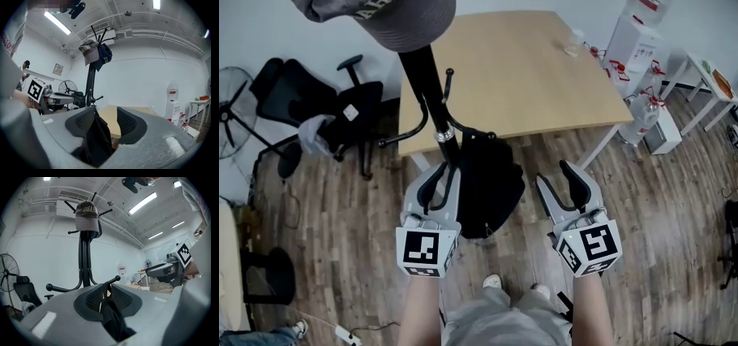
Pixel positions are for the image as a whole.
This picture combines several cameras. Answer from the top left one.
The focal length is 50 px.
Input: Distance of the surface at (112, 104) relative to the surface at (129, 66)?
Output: About 1.2 m
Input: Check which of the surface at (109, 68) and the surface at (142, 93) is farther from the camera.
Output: The surface at (109, 68)
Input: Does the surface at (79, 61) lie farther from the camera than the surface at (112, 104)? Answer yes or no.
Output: Yes
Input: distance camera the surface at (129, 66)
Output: About 1.3 m
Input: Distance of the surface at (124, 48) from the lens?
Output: About 1.5 m
